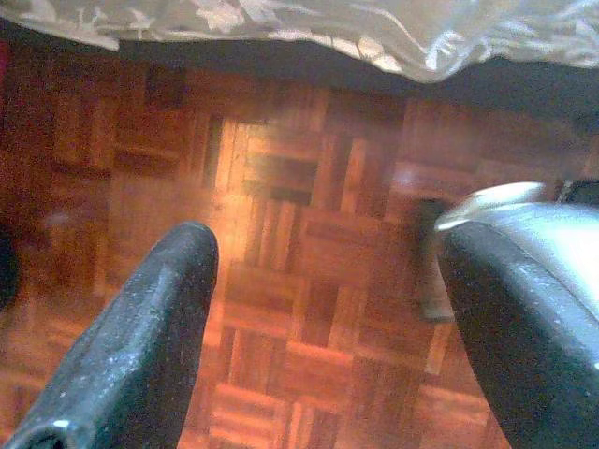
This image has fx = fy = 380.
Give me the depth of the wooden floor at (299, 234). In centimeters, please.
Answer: 68.2 centimeters
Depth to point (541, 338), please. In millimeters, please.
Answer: 62 millimeters
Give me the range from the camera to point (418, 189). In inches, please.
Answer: 25.1 inches
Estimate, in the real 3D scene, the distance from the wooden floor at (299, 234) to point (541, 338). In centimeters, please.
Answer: 62.2 centimeters
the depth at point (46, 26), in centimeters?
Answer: 40.1 centimeters
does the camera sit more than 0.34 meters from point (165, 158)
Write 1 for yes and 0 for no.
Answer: 1
